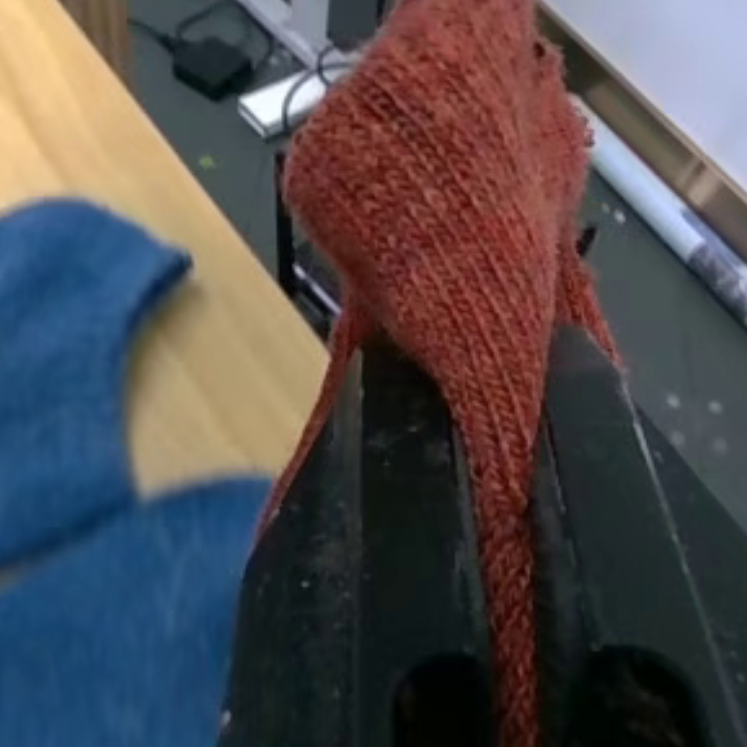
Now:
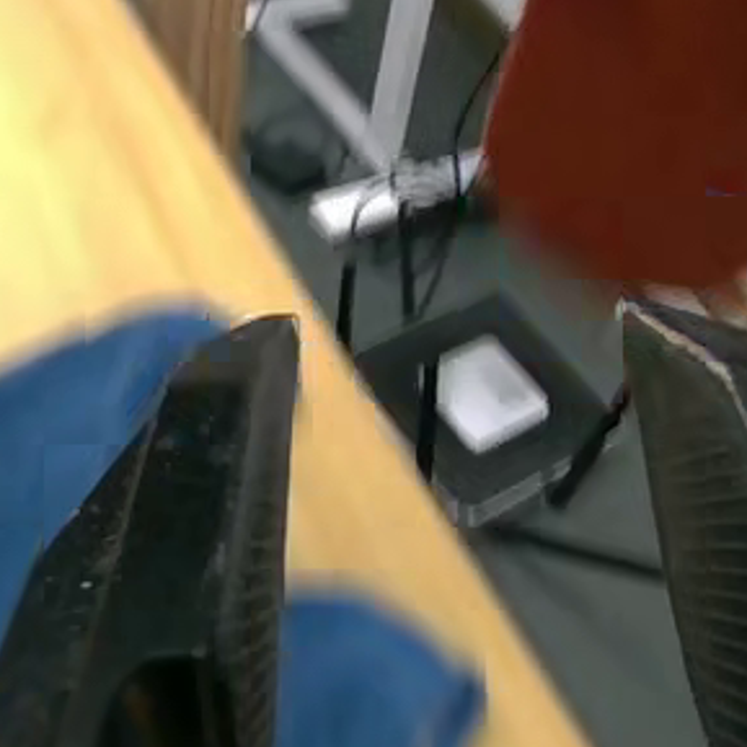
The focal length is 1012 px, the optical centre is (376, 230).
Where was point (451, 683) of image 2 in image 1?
hidden
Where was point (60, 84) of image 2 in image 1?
out of view
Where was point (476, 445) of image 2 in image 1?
hidden
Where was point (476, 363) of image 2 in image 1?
hidden
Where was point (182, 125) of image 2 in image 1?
[46, 11]
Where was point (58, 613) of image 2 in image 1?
on the gripper
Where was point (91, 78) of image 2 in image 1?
out of view
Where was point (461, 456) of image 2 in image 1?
hidden
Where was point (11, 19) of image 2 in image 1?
out of view
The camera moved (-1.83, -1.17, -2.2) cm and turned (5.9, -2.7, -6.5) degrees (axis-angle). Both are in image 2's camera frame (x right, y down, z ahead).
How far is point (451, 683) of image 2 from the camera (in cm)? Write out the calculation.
Match in image 1: hidden, so can't triangulate
Depth ≈ 24.1 cm
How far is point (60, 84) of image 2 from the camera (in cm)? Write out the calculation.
Match in image 1: out of view, so can't triangulate
Depth ≈ 41.6 cm
